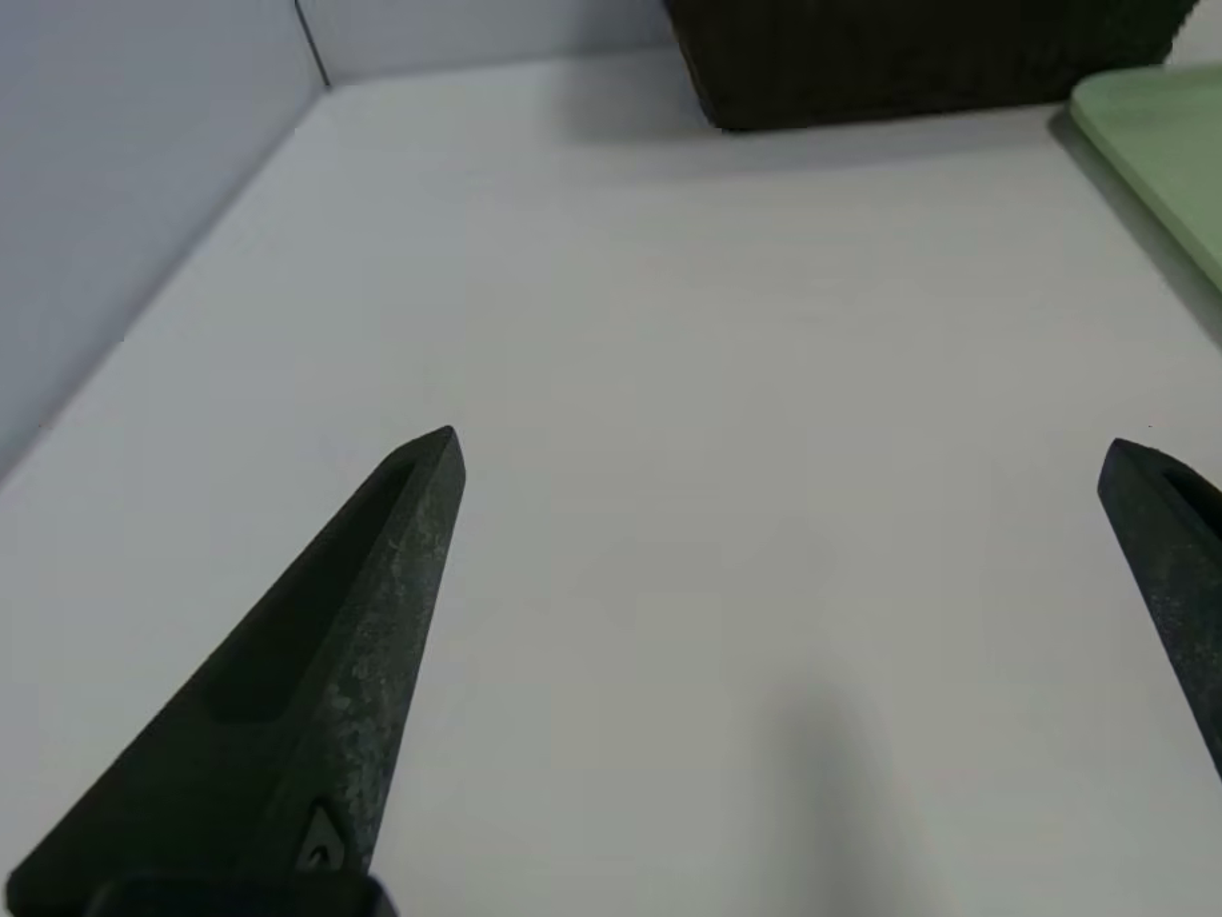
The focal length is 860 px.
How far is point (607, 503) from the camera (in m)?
0.264
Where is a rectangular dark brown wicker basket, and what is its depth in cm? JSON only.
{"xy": [795, 62], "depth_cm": 40.5}
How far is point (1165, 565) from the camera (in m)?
0.106
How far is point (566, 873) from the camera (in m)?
0.182
